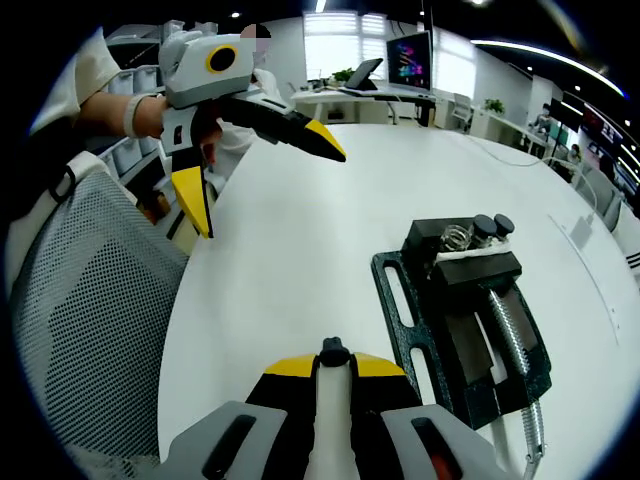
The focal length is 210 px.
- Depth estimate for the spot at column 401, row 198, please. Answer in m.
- 0.244 m.
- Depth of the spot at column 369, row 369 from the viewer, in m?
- 0.091 m.
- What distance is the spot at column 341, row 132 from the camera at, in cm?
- 46.0 cm.
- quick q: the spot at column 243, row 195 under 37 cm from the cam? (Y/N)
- Y.
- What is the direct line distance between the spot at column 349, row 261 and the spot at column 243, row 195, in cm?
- 18.6 cm.
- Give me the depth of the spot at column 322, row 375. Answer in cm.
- 11.7 cm.
